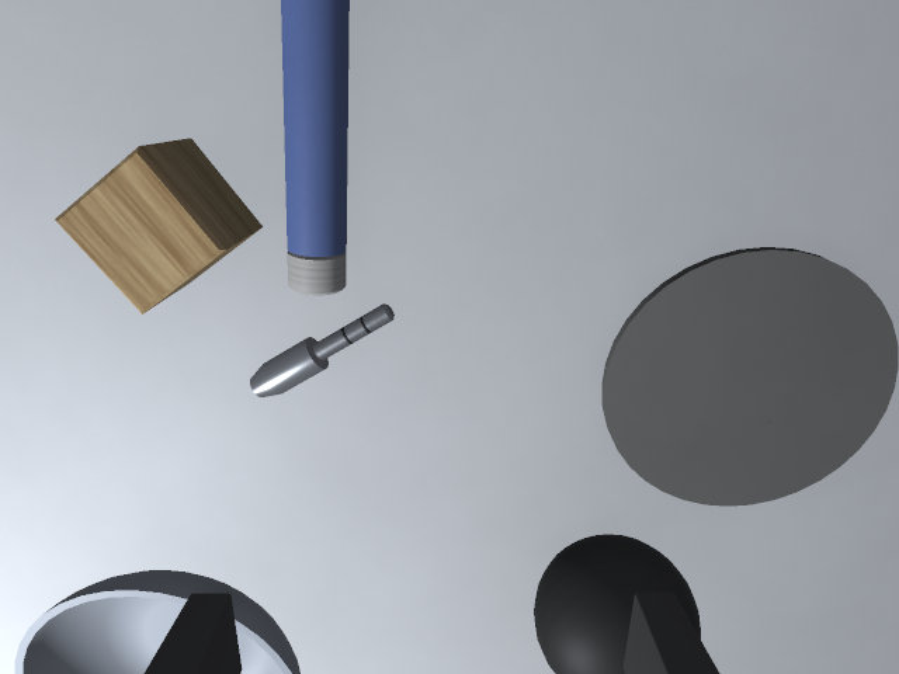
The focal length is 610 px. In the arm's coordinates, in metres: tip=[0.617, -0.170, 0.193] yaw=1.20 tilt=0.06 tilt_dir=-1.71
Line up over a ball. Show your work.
Ball: pixel (600, 601)
Where the gripper would land: (456, 349)
Offset right in the image: about 0.049 m
Offset up in the image: about -0.068 m
Image right, in the arm's axes = (cos(yaw), sin(yaw)) = (cos(1.20), sin(1.20)) = (0.362, 0.932)
Image up, in the arm's axes = (-sin(yaw), cos(yaw)) = (-0.932, 0.362)
Move = offset right * image right + offset up * image up = 0.049 * (0.362, 0.932) + (-0.068) * (-0.932, 0.362) = (0.081, 0.021) m
Target = tip + move = (0.617, -0.170) + (0.081, 0.021) = (0.698, -0.149) m
Distance to move = sqrt(0.081^2 + 0.021^2) = 0.084 m
Lined up to begin with (within 0.02 m)? 0.084 >= 0.02, so no
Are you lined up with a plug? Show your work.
Plug: pixel (313, 354)
Where the gripper would land: (456, 349)
Offset right in the image: about -0.048 m
Offset up in the image: about 0.001 m
Image right, in the arm's axes = (cos(yaw), sin(yaw)) = (cos(1.20), sin(1.20)) = (0.362, 0.932)
Image up, in the arm's axes = (-sin(yaw), cos(yaw)) = (-0.932, 0.362)
Move = offset right * image right + offset up * image up = -0.048 * (0.362, 0.932) + 0.001 * (-0.932, 0.362) = (-0.018, -0.044) m
Target = tip + move = (0.617, -0.170) + (-0.018, -0.044) = (0.599, -0.214) m
Distance to move = sqrt((-0.018)^2 + (-0.044)^2) = 0.048 m
Lined up (within 0.02 m)? 0.048 >= 0.02, so no
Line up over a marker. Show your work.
Marker: pixel (316, 142)
Where the gripper would land: (456, 349)
Offset right in the image: about -0.040 m
Offset up in the image: about 0.069 m
Image right, in the arm's axes = (cos(yaw), sin(yaw)) = (cos(1.20), sin(1.20)) = (0.362, 0.932)
Image up, in the arm's axes = (-sin(yaw), cos(yaw)) = (-0.932, 0.362)
Move = offset right * image right + offset up * image up = -0.040 * (0.362, 0.932) + 0.069 * (-0.932, 0.362) = (-0.079, -0.012) m
Target = tip + move = (0.617, -0.170) + (-0.079, -0.012) = (0.538, -0.182) m
Distance to move = sqrt((-0.079)^2 + (-0.012)^2) = 0.080 m
Lined up to begin with (within 0.02 m)? 0.080 >= 0.02, so no
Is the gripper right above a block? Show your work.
Block: pixel (159, 221)
Where the gripper would land: (456, 349)
Offset right in the image: about -0.079 m
Offset up in the image: about 0.050 m
Image right, in the arm's axes = (cos(yaw), sin(yaw)) = (cos(1.20), sin(1.20)) = (0.362, 0.932)
Image up, in the arm's axes = (-sin(yaw), cos(yaw)) = (-0.932, 0.362)
Move = offset right * image right + offset up * image up = -0.079 * (0.362, 0.932) + 0.050 * (-0.932, 0.362) = (-0.075, -0.056) m
Target = tip + move = (0.617, -0.170) + (-0.075, -0.056) = (0.542, -0.226) m
Distance to move = sqrt((-0.075)^2 + (-0.056)^2) = 0.094 m
Lined up (within 0.02 m)? 0.094 >= 0.02, so no
